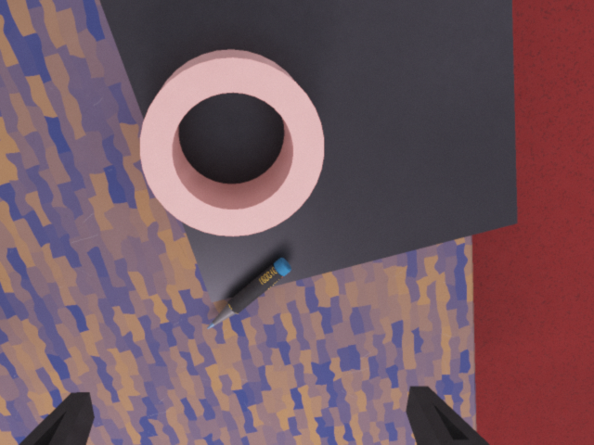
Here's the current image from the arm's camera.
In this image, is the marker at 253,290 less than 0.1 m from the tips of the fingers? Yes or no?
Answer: no
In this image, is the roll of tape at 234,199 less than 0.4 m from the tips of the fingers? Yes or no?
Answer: yes
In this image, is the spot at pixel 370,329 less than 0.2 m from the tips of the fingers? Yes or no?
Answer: no
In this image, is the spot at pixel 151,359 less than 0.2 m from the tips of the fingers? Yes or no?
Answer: no
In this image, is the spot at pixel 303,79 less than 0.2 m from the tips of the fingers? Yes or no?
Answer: no
